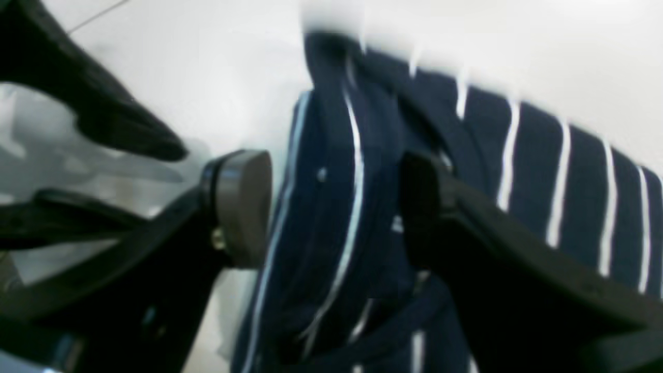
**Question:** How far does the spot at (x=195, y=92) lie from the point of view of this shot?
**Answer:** about 6.6 in

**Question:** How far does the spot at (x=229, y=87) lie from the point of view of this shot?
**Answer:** about 6.6 in

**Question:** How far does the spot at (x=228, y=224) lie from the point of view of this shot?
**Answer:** about 3.3 in

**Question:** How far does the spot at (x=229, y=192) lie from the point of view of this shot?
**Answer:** about 3.2 in

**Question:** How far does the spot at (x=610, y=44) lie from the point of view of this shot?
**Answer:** about 7.6 in

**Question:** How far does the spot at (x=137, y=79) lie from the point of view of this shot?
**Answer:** about 6.5 in

